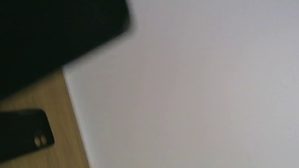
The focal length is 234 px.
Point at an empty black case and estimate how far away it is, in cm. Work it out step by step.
Position in the image: (9, 134)
Endpoints: (2, 111), (17, 157)
Size in pixels = √((17 - 2)² + (157 - 111)²) = 48 px
Real size ≈ 7.6 cm
Depth = focal length × real size / size in pixels = 234 × 7.6 / 48 = 37.0 cm
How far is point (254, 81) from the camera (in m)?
0.477
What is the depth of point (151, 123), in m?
0.540
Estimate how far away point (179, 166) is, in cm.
52.1
